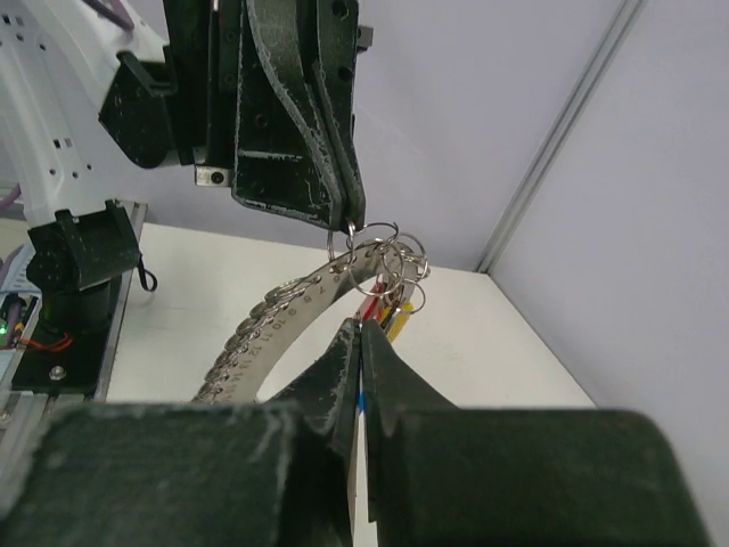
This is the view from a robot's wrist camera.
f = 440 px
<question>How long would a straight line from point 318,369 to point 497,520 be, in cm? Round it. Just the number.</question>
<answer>7</answer>
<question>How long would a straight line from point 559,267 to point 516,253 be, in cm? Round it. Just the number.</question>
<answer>12</answer>
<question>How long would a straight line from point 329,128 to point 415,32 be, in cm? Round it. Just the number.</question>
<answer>63</answer>
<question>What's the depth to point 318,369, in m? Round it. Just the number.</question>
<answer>0.10</answer>
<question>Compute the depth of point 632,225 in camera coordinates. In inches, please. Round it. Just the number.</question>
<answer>29</answer>
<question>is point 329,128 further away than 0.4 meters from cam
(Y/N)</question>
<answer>N</answer>
